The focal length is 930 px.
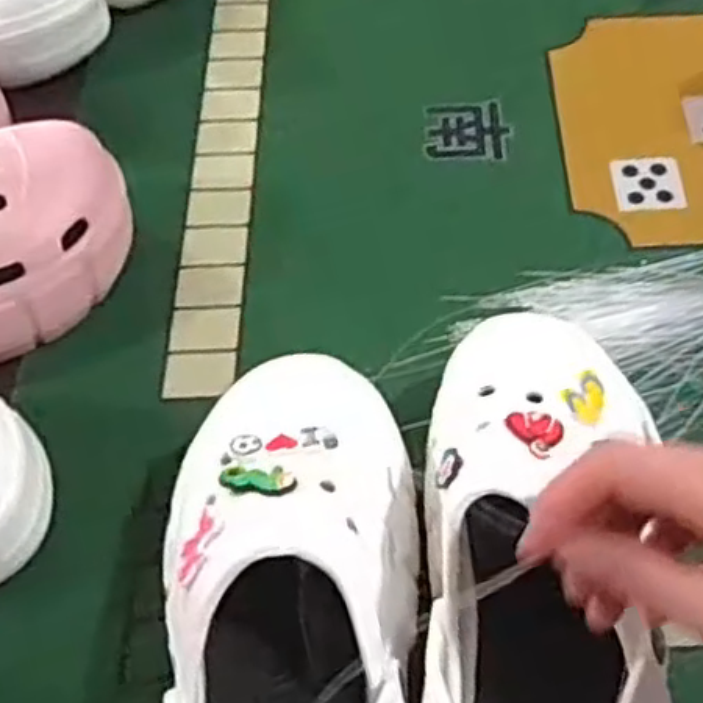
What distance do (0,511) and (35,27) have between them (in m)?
0.36

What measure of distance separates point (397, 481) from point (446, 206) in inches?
9.22

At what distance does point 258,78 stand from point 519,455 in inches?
15.81

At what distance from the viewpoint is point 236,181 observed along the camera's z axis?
0.61m

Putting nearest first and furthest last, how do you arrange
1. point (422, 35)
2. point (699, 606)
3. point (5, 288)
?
1. point (699, 606)
2. point (5, 288)
3. point (422, 35)

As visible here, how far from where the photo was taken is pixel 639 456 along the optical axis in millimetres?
276

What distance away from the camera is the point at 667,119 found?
0.61m

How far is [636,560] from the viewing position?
0.28 m

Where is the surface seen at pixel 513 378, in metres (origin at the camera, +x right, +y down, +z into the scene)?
(0.075, 0.012, 0.417)

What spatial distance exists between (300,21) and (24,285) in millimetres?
311

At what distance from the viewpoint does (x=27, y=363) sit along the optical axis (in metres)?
0.55

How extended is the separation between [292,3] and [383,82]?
0.11 m

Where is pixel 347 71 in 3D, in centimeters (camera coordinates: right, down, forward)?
(0.0, -20.0, 67.4)

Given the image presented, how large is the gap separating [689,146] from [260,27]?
32.3 cm

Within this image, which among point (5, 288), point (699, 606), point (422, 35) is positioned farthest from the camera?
point (422, 35)

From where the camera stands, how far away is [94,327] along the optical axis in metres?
0.56

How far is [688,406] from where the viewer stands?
0.49 meters

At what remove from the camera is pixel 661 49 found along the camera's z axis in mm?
637

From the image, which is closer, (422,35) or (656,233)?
(656,233)

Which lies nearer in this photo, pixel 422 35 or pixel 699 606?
pixel 699 606

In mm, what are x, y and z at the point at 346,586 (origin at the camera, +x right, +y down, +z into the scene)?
(-1, 87, 349)

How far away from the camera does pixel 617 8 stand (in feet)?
2.29
